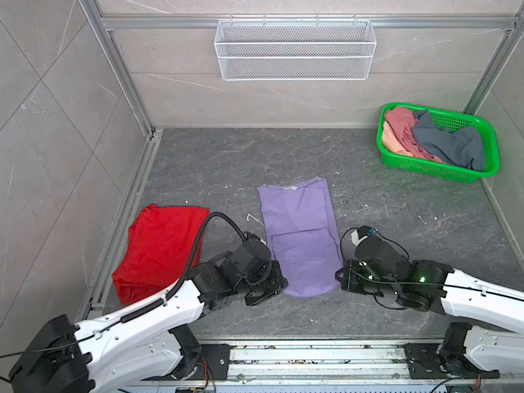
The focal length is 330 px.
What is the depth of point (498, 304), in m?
0.50
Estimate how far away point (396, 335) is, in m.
0.79
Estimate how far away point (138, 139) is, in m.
1.22
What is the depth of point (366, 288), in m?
0.69
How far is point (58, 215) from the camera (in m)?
0.80
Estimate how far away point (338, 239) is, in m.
0.94
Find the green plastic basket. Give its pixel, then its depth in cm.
(430, 142), 105.8 cm
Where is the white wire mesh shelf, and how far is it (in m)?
(243, 54), 0.895 m
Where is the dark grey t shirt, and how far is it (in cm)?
(463, 146), 108.4 cm
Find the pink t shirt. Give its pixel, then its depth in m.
(398, 136), 1.060 m
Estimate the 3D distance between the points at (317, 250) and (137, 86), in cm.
80.7
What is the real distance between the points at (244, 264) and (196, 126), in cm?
76.1
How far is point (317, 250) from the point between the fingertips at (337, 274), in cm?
13.3
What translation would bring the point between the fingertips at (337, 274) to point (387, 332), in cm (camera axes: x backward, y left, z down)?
0.6, -12.1, 13.8
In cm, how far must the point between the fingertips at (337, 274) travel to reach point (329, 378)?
22.1
